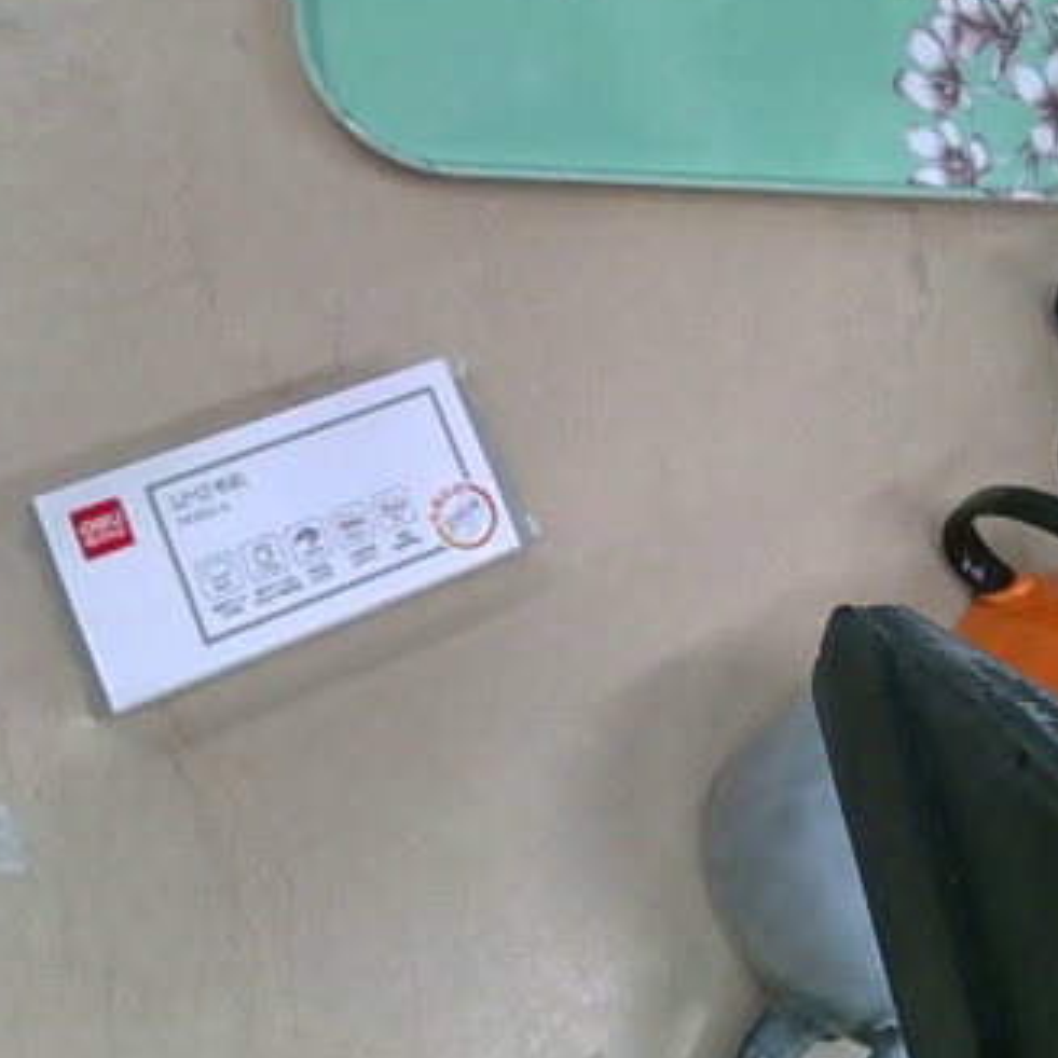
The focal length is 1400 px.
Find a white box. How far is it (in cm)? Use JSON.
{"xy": [283, 529], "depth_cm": 34.3}
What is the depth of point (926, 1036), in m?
0.127
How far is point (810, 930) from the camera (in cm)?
33.2
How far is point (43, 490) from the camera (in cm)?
36.1
